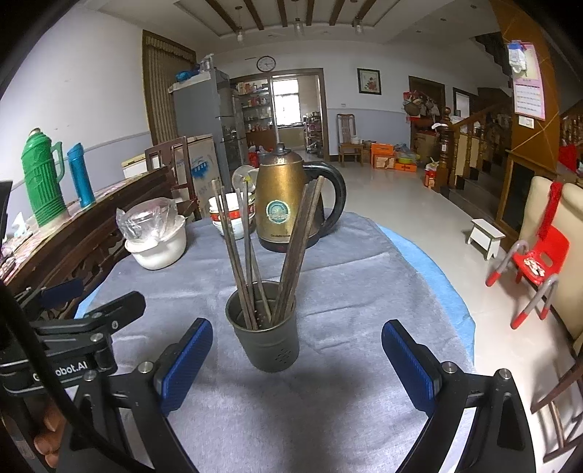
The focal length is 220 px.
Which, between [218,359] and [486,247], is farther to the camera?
[486,247]

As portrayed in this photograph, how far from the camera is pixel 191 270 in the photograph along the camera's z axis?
0.480 metres

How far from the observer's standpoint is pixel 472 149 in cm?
204.0

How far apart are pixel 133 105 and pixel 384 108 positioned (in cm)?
430.9

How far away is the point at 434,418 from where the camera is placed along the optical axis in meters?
0.049

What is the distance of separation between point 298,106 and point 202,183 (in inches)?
124.57

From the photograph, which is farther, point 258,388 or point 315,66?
point 315,66

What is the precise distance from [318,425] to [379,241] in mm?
422

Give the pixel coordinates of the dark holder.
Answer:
(267, 327)

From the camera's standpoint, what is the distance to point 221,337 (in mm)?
323

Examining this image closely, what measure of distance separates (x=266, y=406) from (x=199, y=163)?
2.190m

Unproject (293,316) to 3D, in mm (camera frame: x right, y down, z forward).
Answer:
(-2, 66, 242)

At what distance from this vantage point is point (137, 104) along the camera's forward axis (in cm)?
146.3

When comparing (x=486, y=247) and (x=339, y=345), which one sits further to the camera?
(x=486, y=247)

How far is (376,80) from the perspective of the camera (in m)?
3.218

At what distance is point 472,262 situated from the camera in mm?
1303

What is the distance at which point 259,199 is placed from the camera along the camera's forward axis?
0.475 m

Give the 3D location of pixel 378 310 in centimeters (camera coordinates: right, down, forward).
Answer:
(13.6, 8.9, 34.2)
